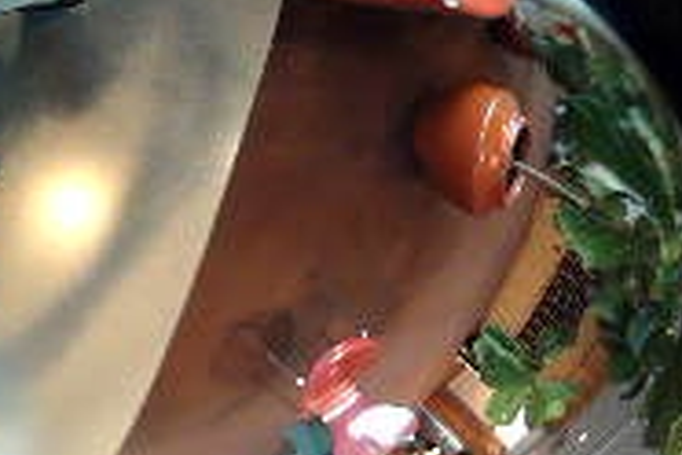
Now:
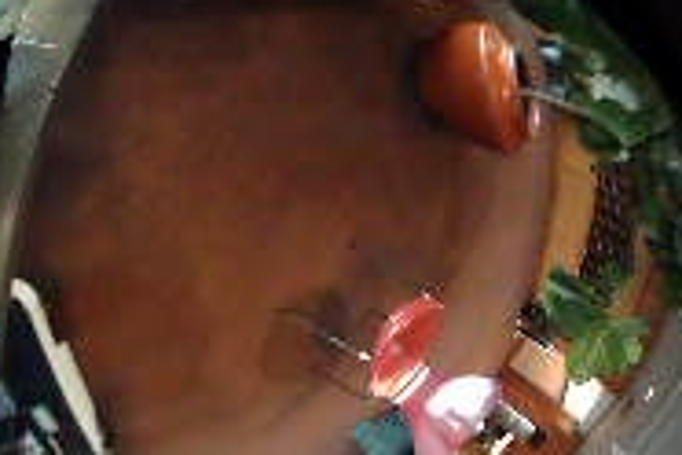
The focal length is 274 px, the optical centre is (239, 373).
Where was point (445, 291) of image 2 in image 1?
[388, 323]
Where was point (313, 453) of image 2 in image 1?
[248, 447]
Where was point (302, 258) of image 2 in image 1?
[263, 281]
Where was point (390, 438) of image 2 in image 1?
[320, 441]
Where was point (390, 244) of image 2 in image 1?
[347, 275]
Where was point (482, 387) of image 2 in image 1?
[402, 417]
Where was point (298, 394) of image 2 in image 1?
[241, 396]
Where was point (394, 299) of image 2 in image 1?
[341, 322]
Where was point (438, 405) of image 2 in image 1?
[358, 428]
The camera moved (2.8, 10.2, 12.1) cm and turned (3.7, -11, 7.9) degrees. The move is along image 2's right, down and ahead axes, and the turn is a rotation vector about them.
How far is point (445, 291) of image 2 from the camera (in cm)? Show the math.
In image 1: (388, 323)
Lens distortion: too large to triangulate
Depth by eye ≈ 171.0 cm
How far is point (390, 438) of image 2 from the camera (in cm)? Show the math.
In image 1: (320, 441)
Lens distortion: too large to triangulate
Depth by eye ≈ 205.5 cm
